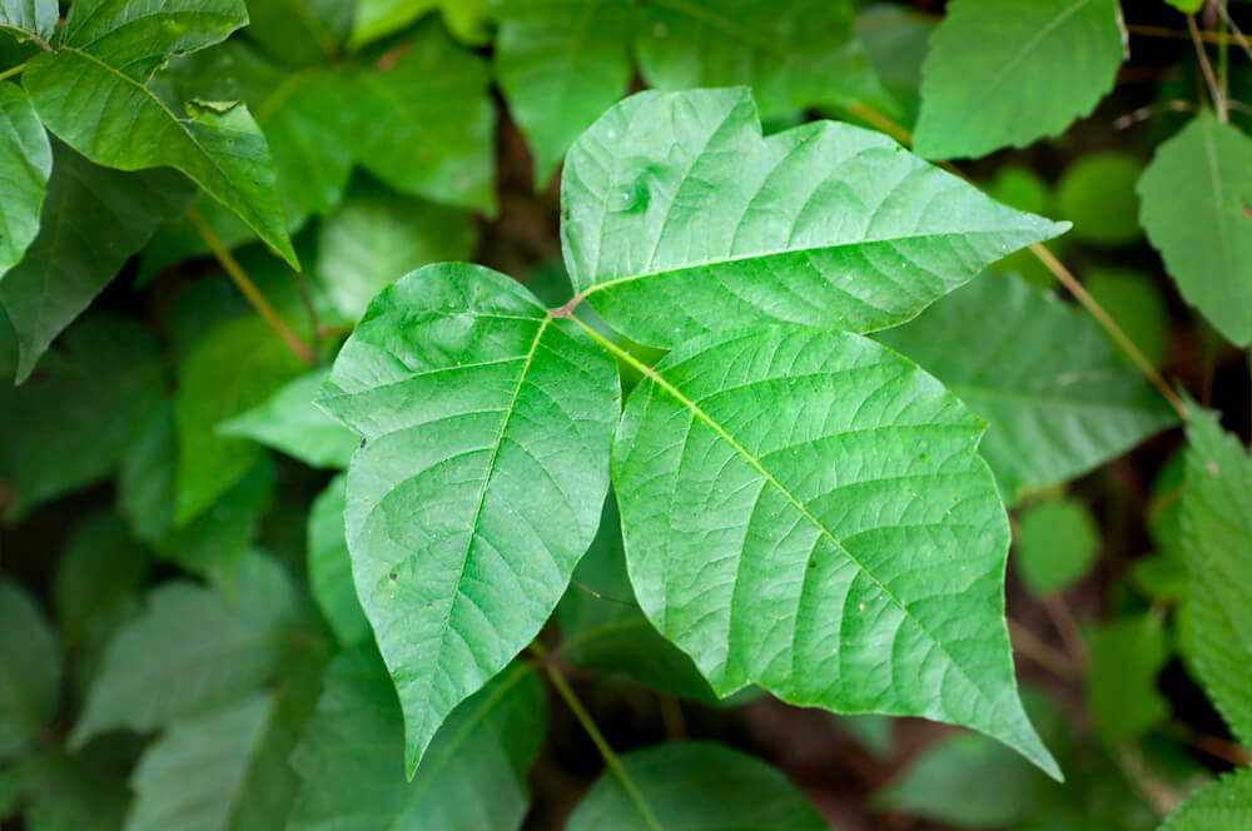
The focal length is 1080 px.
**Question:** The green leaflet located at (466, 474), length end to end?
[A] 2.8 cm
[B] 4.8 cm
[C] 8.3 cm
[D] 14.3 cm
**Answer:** [C] 8.3 cm

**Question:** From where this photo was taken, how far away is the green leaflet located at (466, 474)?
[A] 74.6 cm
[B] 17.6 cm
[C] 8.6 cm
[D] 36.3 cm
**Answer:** [B] 17.6 cm

